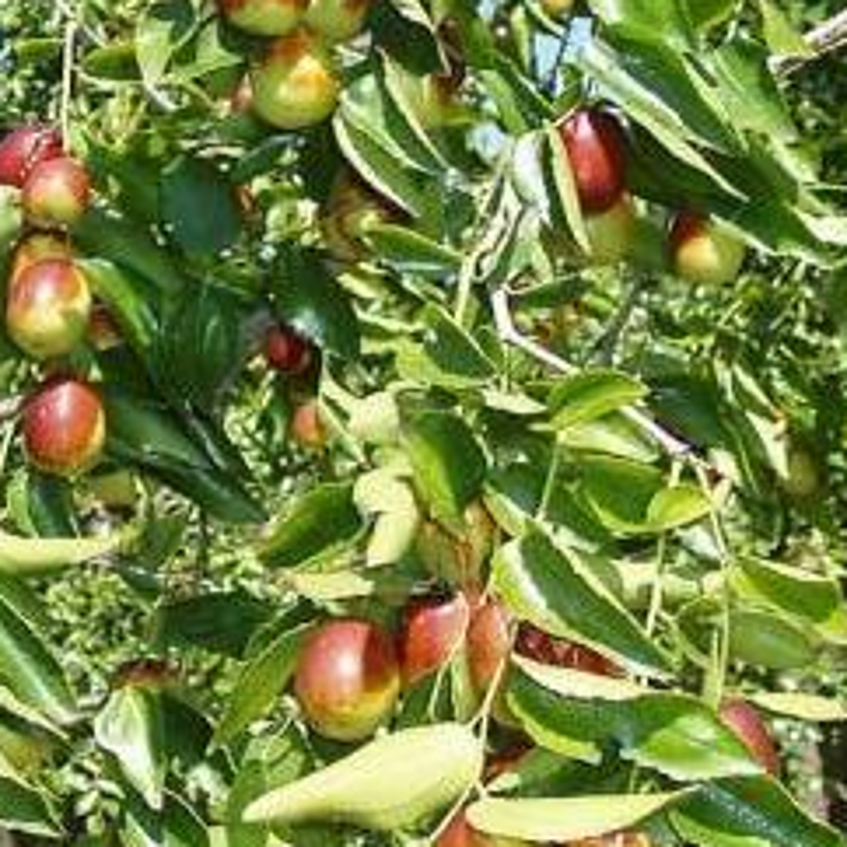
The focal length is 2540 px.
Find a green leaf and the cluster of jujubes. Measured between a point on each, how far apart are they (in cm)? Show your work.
Green leaf: pixel (635, 722), depth ≈ 54.2 cm
Cluster of jujubes: pixel (477, 666), depth ≈ 57.7 cm
Gap in the image plane ≈ 3.1 cm
Depth gap = 57.7 - 54.2 = 3.5 cm
Distance = √(gap in the image plane² + depth gap²) = √(3.1² + 3.5²) = 4.7 cm
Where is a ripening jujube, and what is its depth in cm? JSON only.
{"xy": [348, 680], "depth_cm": 60.2}
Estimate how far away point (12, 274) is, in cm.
71.6
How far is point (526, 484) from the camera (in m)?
0.586
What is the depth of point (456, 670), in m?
0.577
